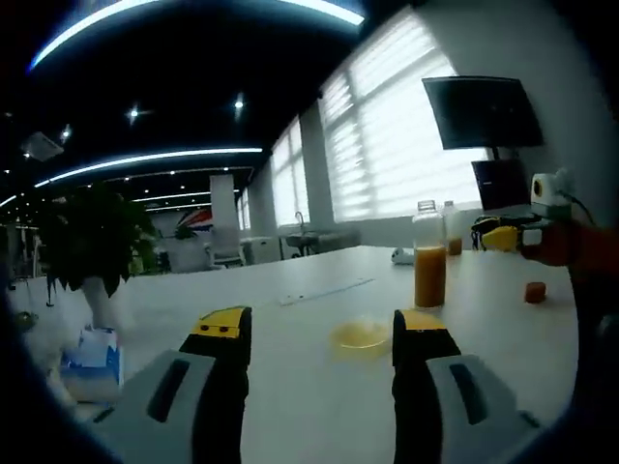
Looking through the camera, the spot at pixel (294, 182) is about 334 centimeters away.
The picture puts the spot at pixel (344, 129) at a depth of 203 centimeters.
Along the camera's viewing axis, the spot at pixel (236, 128) is 327 centimeters out.
The spot at pixel (456, 152) has a depth from the camera of 103 centimeters.
The camera sees the spot at pixel (282, 249) at a depth of 287 centimeters.
